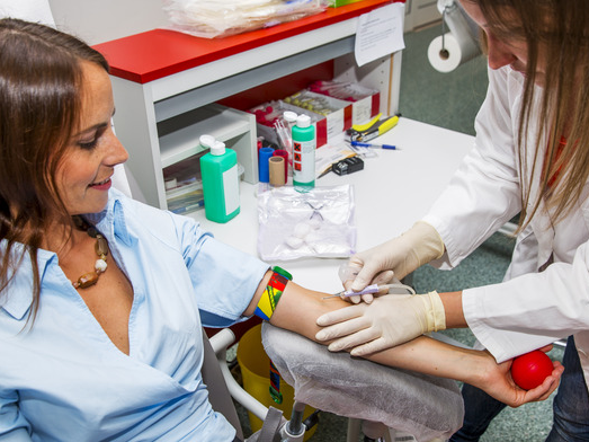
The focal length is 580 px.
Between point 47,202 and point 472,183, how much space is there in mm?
851

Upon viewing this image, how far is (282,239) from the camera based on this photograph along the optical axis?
4.51 ft

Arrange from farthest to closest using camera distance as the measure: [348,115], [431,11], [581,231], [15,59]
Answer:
[431,11] > [348,115] > [581,231] > [15,59]

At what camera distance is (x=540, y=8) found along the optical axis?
2.51 ft

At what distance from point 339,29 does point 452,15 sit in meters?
0.44

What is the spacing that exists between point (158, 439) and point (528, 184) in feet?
2.65

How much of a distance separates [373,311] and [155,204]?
0.66 m

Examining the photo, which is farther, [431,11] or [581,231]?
[431,11]

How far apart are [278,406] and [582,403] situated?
0.75m

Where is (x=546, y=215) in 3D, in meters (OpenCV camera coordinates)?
(0.48, -0.01, 1.09)

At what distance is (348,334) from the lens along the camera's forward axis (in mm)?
1046

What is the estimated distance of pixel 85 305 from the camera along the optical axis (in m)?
0.93

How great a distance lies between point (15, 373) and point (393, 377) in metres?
0.56

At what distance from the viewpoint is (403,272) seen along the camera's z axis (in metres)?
1.24

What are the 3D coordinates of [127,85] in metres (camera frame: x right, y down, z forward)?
(-0.37, -0.30, 1.30)

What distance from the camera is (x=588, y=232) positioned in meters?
1.06

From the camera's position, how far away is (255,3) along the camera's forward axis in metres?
1.50

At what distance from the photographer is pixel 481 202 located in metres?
1.24

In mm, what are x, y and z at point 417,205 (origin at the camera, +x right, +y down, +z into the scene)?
(318, -39, 1494)

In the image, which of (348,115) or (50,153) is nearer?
(50,153)

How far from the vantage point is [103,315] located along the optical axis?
994 mm

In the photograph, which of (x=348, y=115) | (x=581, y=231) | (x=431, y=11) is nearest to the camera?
(x=581, y=231)

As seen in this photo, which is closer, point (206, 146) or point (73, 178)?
point (73, 178)
